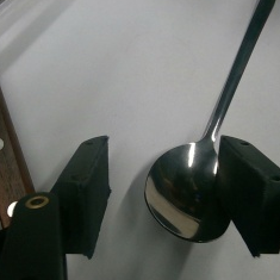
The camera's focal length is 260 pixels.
Find the depth of the spoon at (188, 188). No need to be exact. Use a full sentence.
The distance from the camera to the spoon at (188, 188) is 0.09 m.
How far into the scene is the spot at pixel (261, 182), counting from the camera? No need to be exact. Use a full sentence.
The spot at pixel (261, 182) appears at a camera distance of 0.07 m.
Which one is farther, camera-wise: the spot at pixel (18, 97) or the spot at pixel (200, 197)? Use a full sentence.
Between the spot at pixel (200, 197) and the spot at pixel (18, 97), the one that lies farther from the camera is the spot at pixel (18, 97).
The spot at pixel (136, 75) or the spot at pixel (163, 210), farther from camera? Use a full sentence.
Checking the spot at pixel (136, 75) against the spot at pixel (163, 210), the farther from the camera turns out to be the spot at pixel (136, 75).
Find the depth of the spot at pixel (182, 190). No need to be exact. Use a full sentence.
The camera is separated from the spot at pixel (182, 190) by 0.09 m.
What's the range from the camera to the spot at pixel (17, 46)? No need to be exact. Use a full sentence.
The range from the camera to the spot at pixel (17, 46) is 0.13 m.
